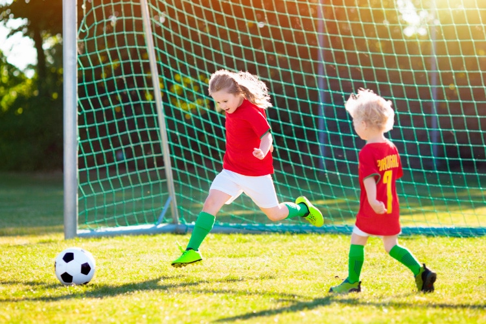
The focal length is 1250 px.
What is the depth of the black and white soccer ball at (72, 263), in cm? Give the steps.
Opposite edges: (54, 266), (95, 266)
True size ≈ 22.7 cm
Size in the image = 95 - 54 = 41 px
Depth = focal length · true size / size in the image = 1250 · 22.7 / 41 = 692.1 cm
